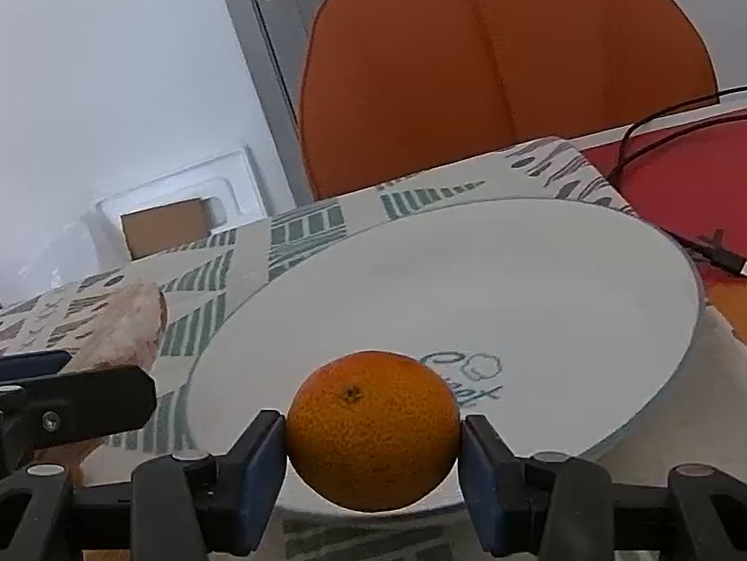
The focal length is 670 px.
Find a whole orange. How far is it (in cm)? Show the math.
Position in the image: (374, 431)
Edges: (372, 351), (372, 512)
Span in pixels = 512 - 351 = 161 px
True span ≈ 3.4 cm
Distance from the camera = focal length × true span / span in pixels = 670 × 3.4 / 161 = 14.1 cm
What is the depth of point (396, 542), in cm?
20.9
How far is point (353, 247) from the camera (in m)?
0.34
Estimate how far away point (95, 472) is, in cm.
28.6
